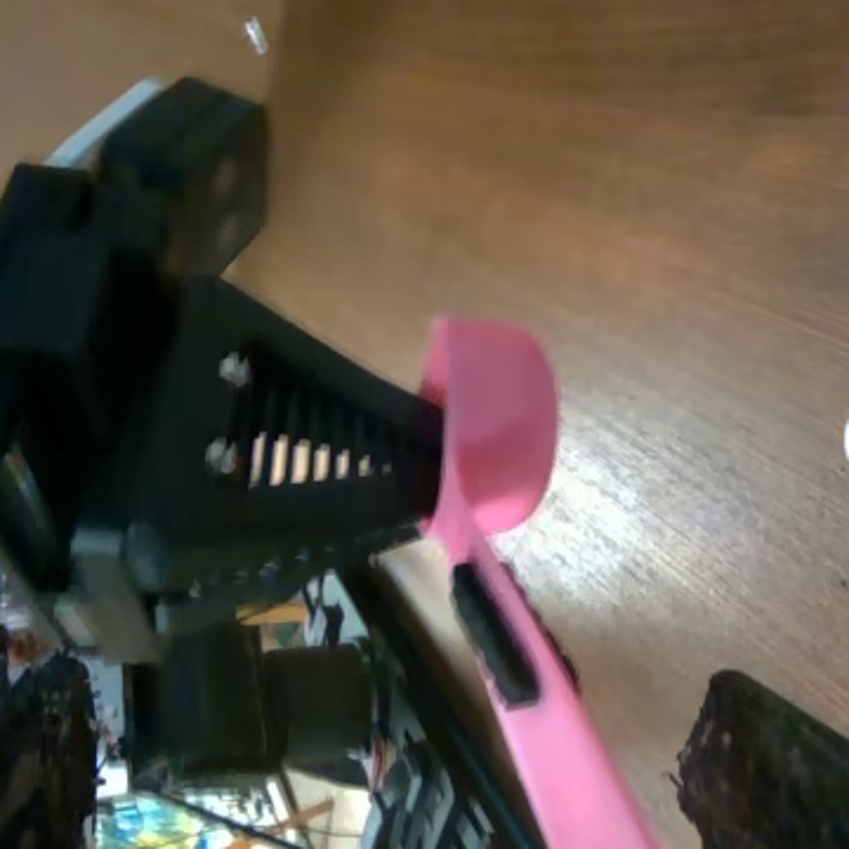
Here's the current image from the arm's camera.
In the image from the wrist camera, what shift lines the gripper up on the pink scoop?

15 millimetres right, 20 millimetres up.

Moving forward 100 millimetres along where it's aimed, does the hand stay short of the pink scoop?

No.

